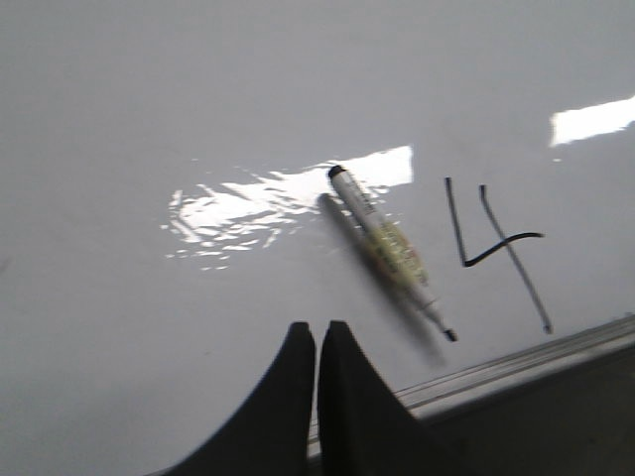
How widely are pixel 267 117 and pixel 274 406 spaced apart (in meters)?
0.295

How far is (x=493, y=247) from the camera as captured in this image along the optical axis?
346 millimetres

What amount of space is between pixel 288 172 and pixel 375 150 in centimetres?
6.9

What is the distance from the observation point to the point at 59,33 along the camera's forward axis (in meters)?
0.344

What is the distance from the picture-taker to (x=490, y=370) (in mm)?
306

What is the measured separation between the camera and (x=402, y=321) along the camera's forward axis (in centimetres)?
30.9

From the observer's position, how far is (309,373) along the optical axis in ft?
0.292

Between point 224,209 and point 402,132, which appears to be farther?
point 402,132

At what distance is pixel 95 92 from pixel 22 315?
151 millimetres

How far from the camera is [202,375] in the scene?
275 millimetres

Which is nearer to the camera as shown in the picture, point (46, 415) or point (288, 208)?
point (46, 415)

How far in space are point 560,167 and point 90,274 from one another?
13.67 inches

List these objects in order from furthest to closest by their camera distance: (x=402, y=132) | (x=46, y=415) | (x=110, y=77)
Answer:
(x=402, y=132) → (x=110, y=77) → (x=46, y=415)

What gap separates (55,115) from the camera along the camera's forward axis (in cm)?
31.9

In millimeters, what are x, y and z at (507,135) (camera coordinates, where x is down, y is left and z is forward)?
(-66, -151, 392)

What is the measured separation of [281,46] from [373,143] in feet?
0.349

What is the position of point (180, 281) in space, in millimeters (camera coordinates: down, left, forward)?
(38, 83, 293)

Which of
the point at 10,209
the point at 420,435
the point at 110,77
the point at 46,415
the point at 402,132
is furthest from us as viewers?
the point at 402,132

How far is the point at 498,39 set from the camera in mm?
437

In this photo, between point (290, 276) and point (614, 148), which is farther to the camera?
point (614, 148)

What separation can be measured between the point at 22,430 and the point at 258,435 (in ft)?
0.788

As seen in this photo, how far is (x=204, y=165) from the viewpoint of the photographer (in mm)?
327

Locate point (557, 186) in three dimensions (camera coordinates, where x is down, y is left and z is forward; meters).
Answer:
(-0.024, -0.185, 0.381)
